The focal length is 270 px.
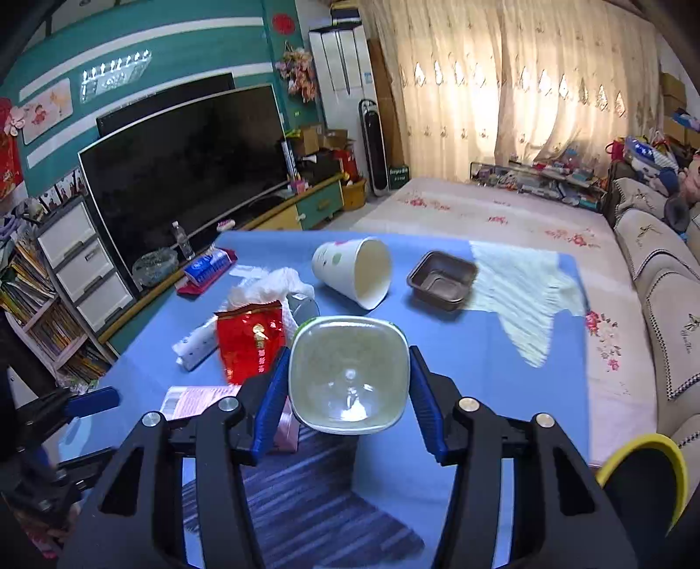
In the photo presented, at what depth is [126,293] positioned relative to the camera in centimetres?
104.9

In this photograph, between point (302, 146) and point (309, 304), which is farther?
point (302, 146)

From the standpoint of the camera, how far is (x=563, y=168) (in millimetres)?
1586

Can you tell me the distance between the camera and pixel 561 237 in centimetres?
123.1

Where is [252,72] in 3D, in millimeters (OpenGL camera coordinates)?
(-789, 1765, -1591)

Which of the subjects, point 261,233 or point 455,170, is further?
point 455,170

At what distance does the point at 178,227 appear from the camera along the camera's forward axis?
1267 millimetres

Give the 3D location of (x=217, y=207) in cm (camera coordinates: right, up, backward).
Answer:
(-87.9, 53.2, -160.5)

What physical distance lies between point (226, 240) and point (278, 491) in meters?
0.466

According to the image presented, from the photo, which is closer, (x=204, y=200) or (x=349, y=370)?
(x=349, y=370)

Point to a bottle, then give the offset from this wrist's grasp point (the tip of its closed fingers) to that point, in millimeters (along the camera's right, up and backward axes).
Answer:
[347,372], offset (-1, 2, 27)

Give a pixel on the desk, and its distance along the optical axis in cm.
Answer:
[481, 372], 21.9 cm

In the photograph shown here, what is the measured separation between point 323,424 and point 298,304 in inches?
7.10

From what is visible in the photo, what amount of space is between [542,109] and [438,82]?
3.375ft

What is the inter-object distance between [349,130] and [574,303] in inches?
96.65

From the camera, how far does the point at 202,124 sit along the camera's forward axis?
130.5 centimetres

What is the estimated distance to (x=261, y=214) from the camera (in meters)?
1.638

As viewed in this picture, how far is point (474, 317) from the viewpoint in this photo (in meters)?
0.271

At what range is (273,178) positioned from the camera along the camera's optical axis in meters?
1.912
